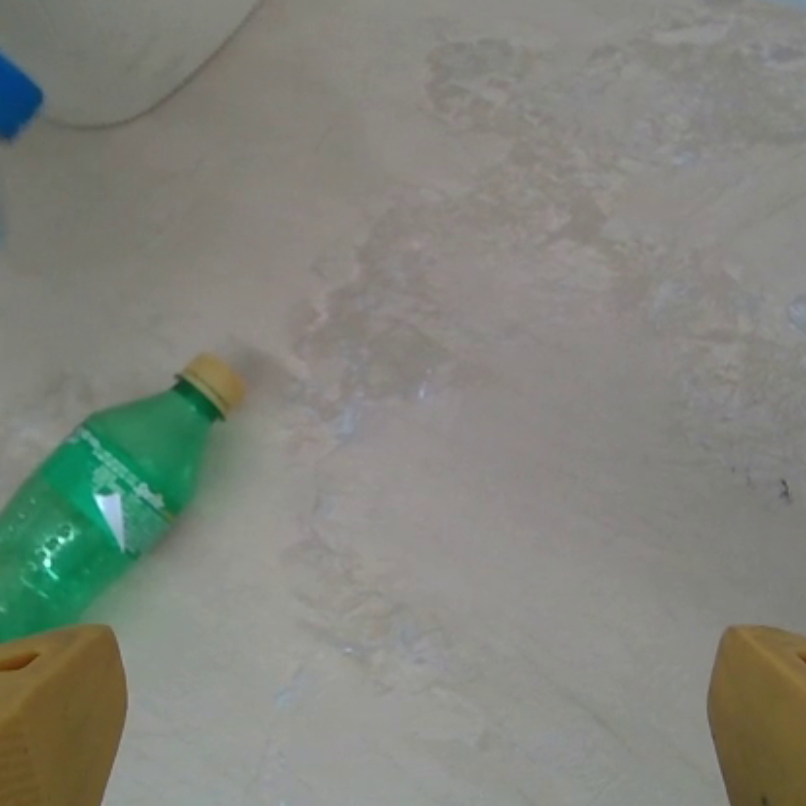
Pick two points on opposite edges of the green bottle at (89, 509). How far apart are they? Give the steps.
Actual size: about 5.8 cm
Endpoints: (44, 462), (137, 558)
Size in the image = sqrt((137 - 44)^2 + (558 - 462)^2) = 134 px
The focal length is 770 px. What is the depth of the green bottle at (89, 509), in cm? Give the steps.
Distance from the camera = focal length * actual size / size in the image = 770 * 5.8 / 134 = 33.3 cm
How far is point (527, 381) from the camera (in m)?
0.396
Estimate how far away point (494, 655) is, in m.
0.339
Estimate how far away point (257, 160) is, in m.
0.472
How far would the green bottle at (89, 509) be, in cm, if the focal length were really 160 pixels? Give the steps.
Distance from the camera = focal length * actual size / size in the image = 160 * 5.8 / 134 = 6.9 cm
